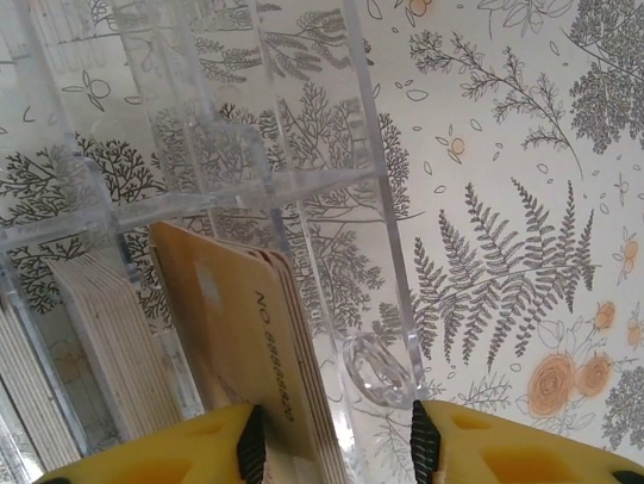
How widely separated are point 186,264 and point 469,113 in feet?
0.514

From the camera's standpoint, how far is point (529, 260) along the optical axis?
24.7cm

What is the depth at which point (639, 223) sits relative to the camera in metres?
0.286

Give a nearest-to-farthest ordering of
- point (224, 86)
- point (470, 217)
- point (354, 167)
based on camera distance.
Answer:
1. point (224, 86)
2. point (354, 167)
3. point (470, 217)

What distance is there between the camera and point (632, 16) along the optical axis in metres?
0.253

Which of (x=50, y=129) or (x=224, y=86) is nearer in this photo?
(x=50, y=129)

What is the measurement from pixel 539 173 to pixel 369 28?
4.73 inches

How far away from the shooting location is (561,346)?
0.890 ft

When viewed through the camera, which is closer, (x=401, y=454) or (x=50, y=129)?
(x=50, y=129)

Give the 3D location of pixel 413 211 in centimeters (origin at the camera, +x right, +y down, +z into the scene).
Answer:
(4.1, -1.4, 21.0)

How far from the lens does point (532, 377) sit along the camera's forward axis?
0.264m

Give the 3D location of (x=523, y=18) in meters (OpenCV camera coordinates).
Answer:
(0.097, -0.107, 0.220)

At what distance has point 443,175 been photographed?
0.214 m

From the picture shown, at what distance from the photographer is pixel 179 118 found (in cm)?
16.1

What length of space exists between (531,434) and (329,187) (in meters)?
0.132

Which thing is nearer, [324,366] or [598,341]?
[324,366]

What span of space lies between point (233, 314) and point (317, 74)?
0.119m

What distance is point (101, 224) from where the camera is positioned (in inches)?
6.15

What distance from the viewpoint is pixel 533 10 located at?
0.222 metres

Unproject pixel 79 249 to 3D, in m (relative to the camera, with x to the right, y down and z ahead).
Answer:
(-0.080, 0.003, 0.154)

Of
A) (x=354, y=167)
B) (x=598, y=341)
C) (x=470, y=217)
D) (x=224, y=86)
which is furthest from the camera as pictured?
(x=598, y=341)

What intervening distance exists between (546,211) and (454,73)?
0.094 m
